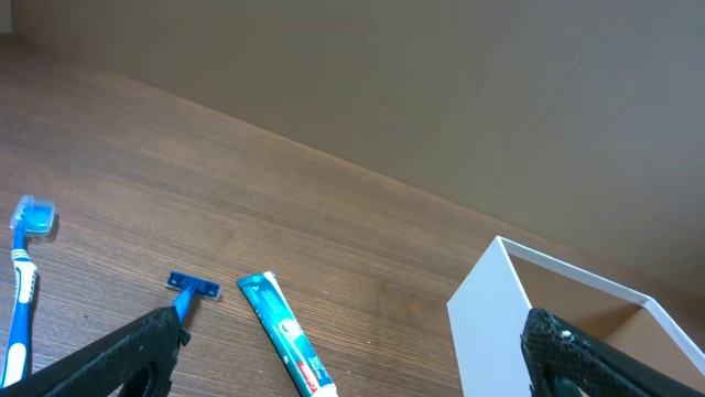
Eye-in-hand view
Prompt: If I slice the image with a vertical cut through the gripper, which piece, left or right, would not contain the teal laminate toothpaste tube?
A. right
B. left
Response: A

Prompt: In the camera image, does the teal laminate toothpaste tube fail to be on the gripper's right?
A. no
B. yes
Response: B

